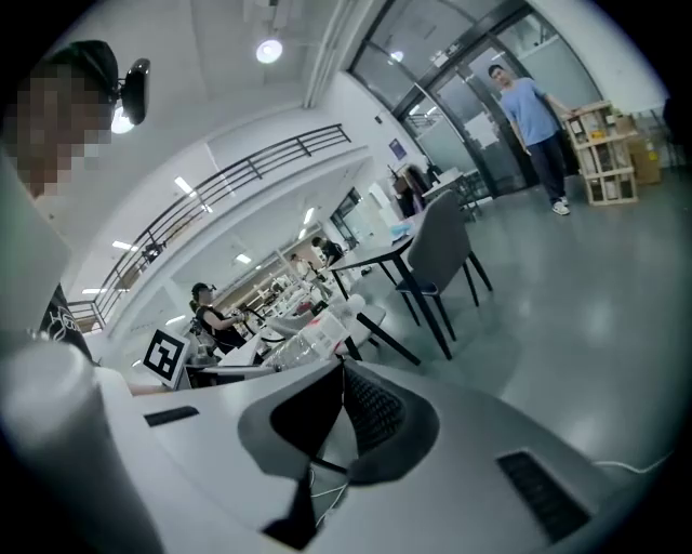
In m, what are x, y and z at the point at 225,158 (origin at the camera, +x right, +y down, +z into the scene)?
(-2.652, -2.697, 2.649)

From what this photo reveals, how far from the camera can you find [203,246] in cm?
240.4

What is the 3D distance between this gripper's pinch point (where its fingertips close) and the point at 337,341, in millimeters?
145

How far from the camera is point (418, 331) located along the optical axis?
116.6 cm

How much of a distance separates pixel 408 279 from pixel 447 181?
2416 mm

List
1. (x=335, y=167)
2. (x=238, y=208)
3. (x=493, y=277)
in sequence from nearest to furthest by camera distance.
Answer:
(x=493, y=277) < (x=238, y=208) < (x=335, y=167)

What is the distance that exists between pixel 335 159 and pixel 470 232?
320.7 cm

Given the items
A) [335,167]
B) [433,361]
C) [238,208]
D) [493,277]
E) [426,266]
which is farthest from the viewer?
[335,167]

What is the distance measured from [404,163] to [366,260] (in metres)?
3.415

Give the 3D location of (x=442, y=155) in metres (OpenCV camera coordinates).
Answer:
(1.989, -2.542, 2.564)

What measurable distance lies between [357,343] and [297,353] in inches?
24.58

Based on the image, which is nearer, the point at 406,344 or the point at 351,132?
the point at 406,344

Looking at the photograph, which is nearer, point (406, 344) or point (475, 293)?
point (475, 293)

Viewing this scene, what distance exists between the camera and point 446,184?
212.7cm

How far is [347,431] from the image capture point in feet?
2.514

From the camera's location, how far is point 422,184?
2932 millimetres

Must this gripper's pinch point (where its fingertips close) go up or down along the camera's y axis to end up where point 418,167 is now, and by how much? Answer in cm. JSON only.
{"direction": "up", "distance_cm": 234.7}

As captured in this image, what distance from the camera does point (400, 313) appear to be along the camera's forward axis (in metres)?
1.528

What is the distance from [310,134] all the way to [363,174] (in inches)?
69.72

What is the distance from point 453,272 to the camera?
2.444ft

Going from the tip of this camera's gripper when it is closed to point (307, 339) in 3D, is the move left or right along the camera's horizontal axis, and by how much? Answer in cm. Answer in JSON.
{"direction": "left", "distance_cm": 4.9}

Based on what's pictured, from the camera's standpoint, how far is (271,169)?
2.952 metres

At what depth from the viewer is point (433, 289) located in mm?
791

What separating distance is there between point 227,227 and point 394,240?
3.098 meters

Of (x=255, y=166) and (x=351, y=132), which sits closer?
(x=255, y=166)

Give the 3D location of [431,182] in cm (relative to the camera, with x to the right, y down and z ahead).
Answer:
(173.6, -195.3, 276.5)

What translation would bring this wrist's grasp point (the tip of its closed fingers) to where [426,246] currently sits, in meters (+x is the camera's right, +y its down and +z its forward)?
(0.344, -0.193, 0.523)
